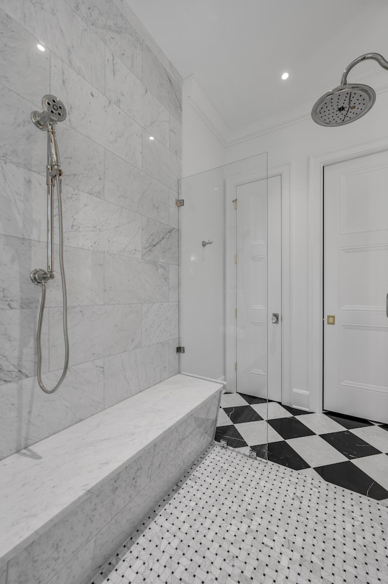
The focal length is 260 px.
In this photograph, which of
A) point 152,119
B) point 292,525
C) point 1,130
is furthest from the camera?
point 152,119

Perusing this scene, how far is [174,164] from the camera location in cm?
206

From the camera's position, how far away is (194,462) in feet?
5.63

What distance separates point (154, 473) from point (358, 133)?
293 centimetres

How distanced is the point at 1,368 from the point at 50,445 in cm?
40

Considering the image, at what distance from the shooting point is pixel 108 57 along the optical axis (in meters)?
1.48

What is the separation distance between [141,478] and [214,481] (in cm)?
57

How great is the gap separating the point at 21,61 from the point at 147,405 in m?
1.72

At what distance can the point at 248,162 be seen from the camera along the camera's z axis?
69.7 inches

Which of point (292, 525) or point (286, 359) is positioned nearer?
point (292, 525)

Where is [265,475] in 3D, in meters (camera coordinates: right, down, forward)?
(0.44, 1.14, 1.60)

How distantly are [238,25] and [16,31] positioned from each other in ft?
4.72

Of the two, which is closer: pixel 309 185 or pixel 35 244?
pixel 35 244

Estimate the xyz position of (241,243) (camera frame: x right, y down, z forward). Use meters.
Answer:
(0.35, -0.35, 1.88)

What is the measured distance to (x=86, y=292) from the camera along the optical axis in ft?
4.41

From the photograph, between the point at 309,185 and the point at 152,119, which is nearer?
the point at 152,119

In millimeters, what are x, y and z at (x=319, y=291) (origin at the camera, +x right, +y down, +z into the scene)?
(1157, -3, 2377)

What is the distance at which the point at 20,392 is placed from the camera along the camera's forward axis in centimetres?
106

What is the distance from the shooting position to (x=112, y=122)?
4.93ft

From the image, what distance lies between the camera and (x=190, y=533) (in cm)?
120

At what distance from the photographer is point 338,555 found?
3.62ft

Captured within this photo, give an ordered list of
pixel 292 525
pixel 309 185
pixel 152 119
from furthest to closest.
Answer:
1. pixel 309 185
2. pixel 152 119
3. pixel 292 525

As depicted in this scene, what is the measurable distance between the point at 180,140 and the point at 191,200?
53 cm
